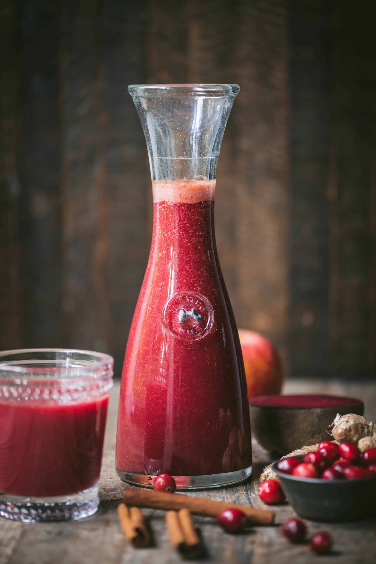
1. Using depth, how far is the dark ceramic bowl located at (x=296, y=419) from the glass carafe located at (x=183, y=309)?
(a) 17.1 cm
(b) 12.1 cm
b
2. Quick check: width of the cinnamon stick located at (x=193, y=504)?
0.9 cm
3. Along its longest axis, how long is the dark ceramic bowl located at (x=296, y=419)?
(a) 7.7 cm
(b) 4.7 cm
a
4. Along the viewing direction, how far away is the glass carafe located at (x=183, y=309)?
(a) 35.4 cm
(b) 65.0 cm
b
5. How long is the cinnamon stick located at (x=193, y=504) from one end to the other?
(a) 8.8 cm
(b) 18.6 cm
a
